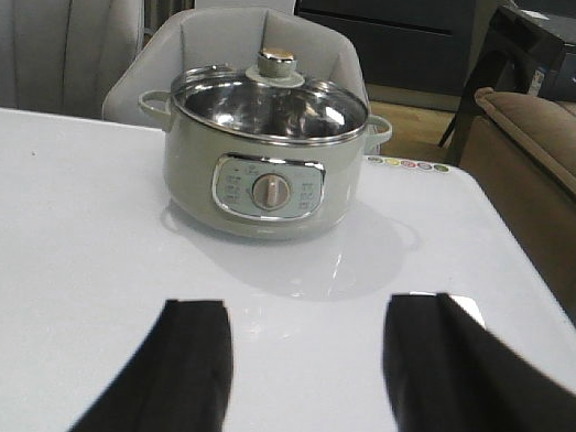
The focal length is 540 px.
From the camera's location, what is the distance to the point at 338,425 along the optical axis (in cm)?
43.7

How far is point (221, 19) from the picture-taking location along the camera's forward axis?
0.97 m

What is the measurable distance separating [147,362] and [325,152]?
0.50 m

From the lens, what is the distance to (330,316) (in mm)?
546

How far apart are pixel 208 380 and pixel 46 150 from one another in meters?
0.74

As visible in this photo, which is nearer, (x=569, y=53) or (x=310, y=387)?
(x=310, y=387)

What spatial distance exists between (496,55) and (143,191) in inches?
69.98

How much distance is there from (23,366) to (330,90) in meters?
0.44

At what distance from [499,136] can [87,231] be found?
1256 millimetres

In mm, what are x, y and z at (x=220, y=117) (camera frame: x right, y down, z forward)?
(-71, -105, 573)

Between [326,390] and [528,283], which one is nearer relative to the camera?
[326,390]

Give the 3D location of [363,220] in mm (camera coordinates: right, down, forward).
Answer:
(101, 6, 718)

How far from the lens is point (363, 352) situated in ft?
1.67

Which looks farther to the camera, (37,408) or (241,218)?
(241,218)

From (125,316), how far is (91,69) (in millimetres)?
1051

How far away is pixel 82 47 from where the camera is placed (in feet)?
4.51

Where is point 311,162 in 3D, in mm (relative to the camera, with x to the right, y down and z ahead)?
(25, -57, 572)

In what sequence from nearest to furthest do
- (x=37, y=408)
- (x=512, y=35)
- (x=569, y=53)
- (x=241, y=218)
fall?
(x=37, y=408)
(x=241, y=218)
(x=569, y=53)
(x=512, y=35)

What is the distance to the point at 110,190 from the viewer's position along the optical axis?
2.268ft

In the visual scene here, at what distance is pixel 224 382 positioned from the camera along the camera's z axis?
3.86 inches

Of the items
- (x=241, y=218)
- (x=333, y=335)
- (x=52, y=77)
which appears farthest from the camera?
(x=52, y=77)

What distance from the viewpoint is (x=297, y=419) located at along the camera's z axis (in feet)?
1.43

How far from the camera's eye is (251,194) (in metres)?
0.57
